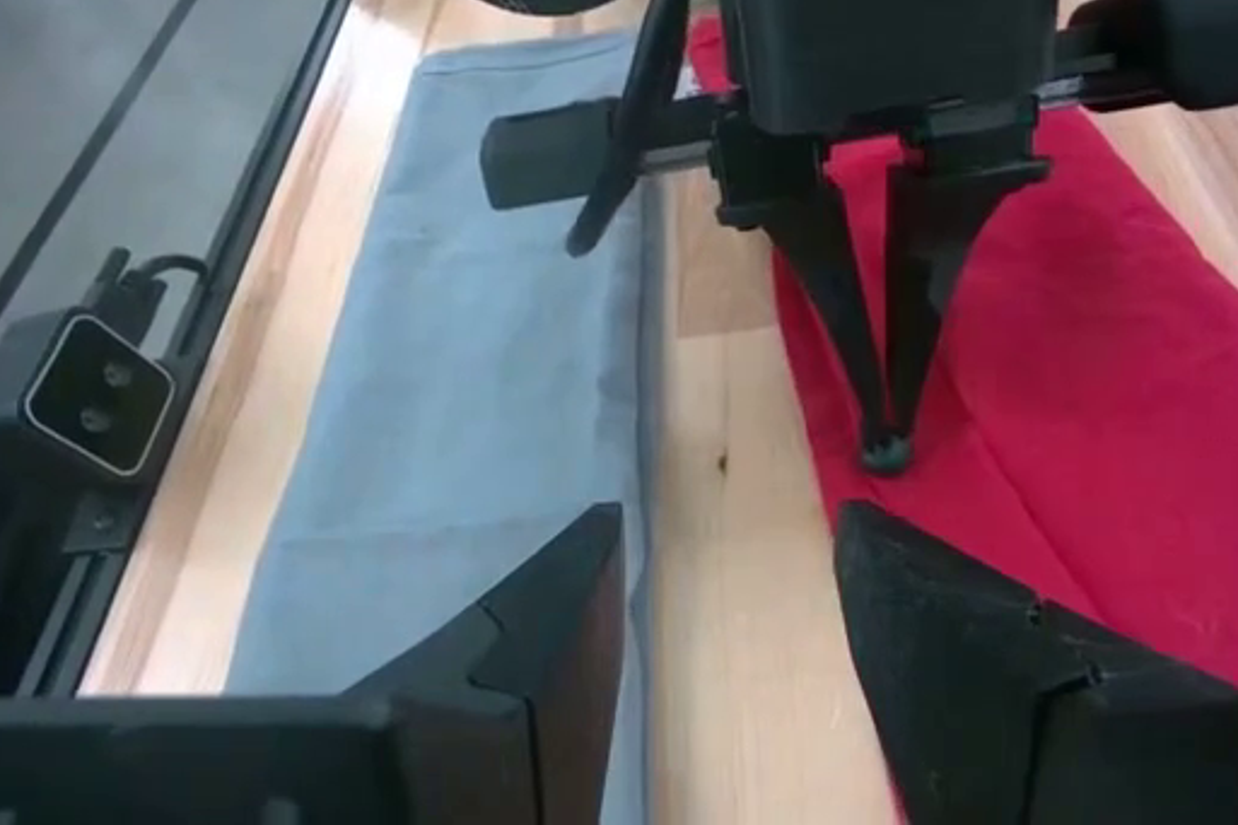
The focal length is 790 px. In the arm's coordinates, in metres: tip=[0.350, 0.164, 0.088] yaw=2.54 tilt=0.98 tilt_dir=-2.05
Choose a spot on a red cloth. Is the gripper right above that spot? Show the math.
Red cloth: pixel (1149, 466)
Going straight down, the gripper lands at: (774, 704)
Gap right in the image ≈ 0.100 m
Gap up in the image ≈ 0.052 m
Image right, in the arm's axes = (cos(yaw), sin(yaw)) = (cos(2.54), sin(2.54)) = (-0.824, 0.566)
Image up, in the arm's axes = (-sin(yaw), cos(yaw)) = (-0.566, -0.824)
Move = gap right × image right + gap up × image up = 0.100 × (-0.824, 0.566) + 0.052 × (-0.566, -0.824) = (-0.112, 0.014) m
Goal = tip + move = (0.350, 0.164) + (-0.112, 0.014) = (0.238, 0.178) m
Distance to move = √((-0.112)² + 0.014²) = 0.113 m
Lined up (within 0.02 m)? 0.113 ≥ 0.02, so no
